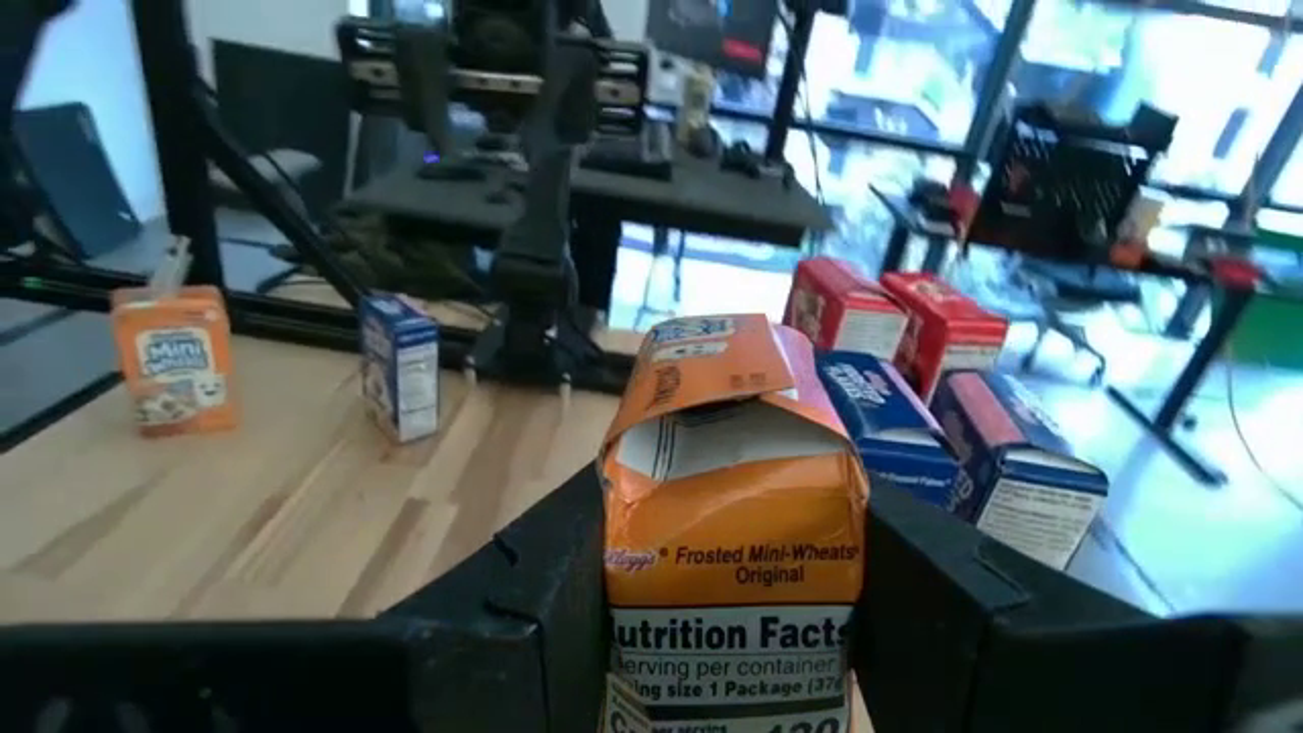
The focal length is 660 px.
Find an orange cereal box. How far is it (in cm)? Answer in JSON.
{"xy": [735, 485], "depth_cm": 8.2}
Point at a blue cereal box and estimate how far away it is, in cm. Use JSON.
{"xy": [400, 332], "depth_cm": 56.6}
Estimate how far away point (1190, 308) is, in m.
3.807
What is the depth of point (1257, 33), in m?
3.307
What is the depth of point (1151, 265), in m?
2.281
